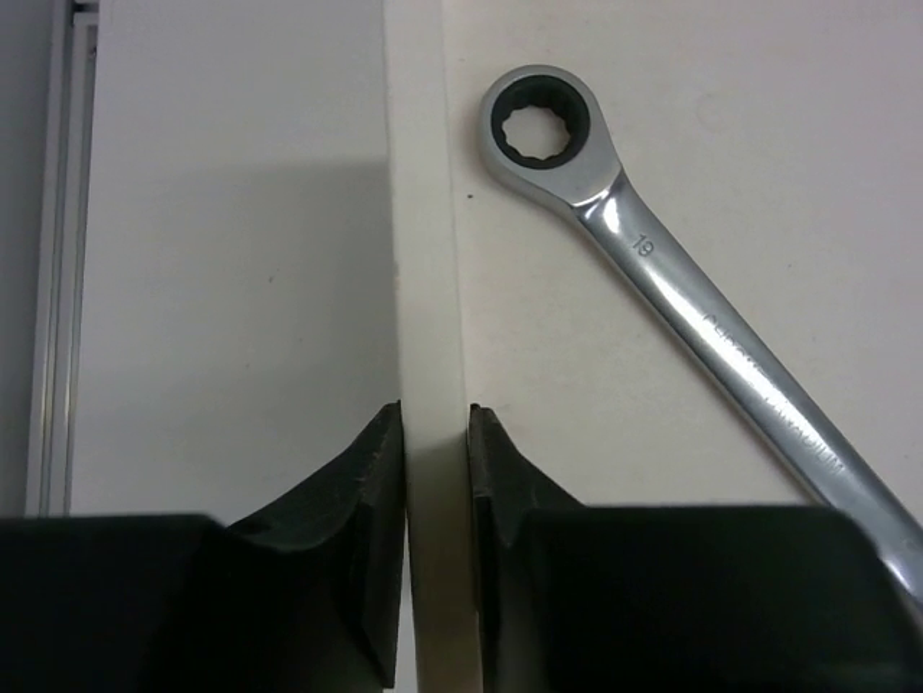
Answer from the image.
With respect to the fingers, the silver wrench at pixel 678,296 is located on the right.
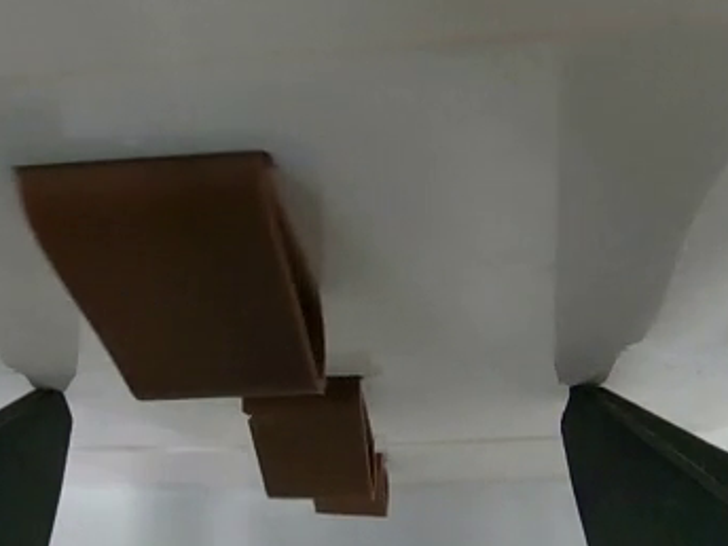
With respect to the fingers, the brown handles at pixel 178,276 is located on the left.
